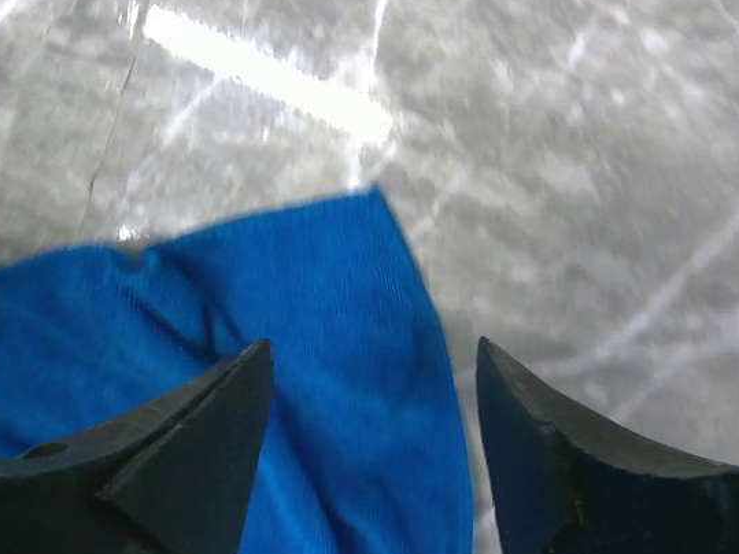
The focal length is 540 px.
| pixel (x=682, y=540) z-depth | 2 inches |
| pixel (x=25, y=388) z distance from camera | 9 inches |
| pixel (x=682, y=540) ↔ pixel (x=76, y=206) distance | 8 inches |
